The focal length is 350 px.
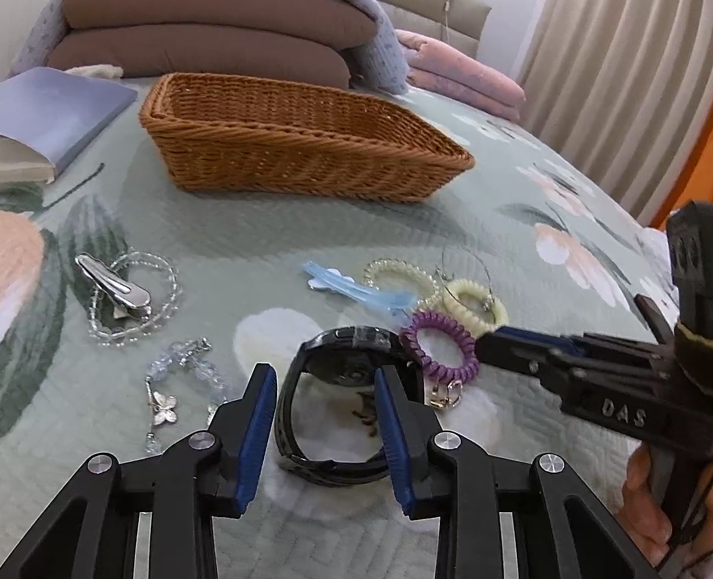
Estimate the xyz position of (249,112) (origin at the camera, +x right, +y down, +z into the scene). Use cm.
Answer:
(-11.3, -19.3, 33.3)

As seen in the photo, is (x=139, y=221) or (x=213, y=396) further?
(x=139, y=221)

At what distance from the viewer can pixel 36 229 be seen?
16.1cm

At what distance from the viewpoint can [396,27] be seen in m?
1.447

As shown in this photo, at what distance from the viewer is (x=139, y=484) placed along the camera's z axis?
5.7cm

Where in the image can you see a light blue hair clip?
(359,289)

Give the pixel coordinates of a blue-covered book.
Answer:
(35, 122)

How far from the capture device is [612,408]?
0.342 feet

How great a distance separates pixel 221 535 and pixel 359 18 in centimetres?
79.5

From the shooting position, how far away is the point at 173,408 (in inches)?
5.04

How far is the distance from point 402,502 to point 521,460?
13.2 cm

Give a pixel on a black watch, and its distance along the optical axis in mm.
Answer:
[347,405], 158 mm

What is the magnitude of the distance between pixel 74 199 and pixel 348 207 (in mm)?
224

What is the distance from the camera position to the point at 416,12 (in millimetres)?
1423

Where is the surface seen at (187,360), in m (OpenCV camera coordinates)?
(-0.078, 0.033, 0.147)

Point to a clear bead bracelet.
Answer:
(172, 284)

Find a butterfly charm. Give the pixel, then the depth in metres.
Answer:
[166,405], 0.127 metres

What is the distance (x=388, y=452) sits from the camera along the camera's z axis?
0.275 feet

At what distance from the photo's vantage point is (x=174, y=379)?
0.137 metres

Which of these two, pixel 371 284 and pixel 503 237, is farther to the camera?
pixel 503 237

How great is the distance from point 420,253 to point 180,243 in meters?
0.175

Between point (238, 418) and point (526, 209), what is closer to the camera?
point (238, 418)

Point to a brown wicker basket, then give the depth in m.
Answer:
(296, 145), 0.214 m
